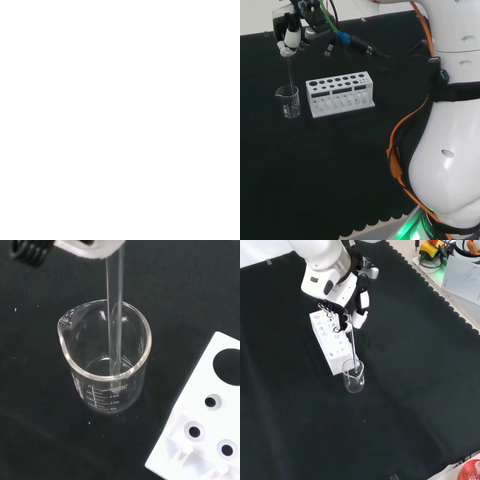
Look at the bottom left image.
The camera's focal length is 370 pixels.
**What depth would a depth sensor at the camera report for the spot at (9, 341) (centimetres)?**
38.5 cm

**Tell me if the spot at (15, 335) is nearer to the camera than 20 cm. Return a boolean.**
False

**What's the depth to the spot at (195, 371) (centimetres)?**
27.8 cm

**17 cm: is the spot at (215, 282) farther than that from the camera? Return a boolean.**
True

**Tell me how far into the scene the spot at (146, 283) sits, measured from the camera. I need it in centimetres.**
41.4 cm

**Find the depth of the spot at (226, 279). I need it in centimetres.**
41.6 cm

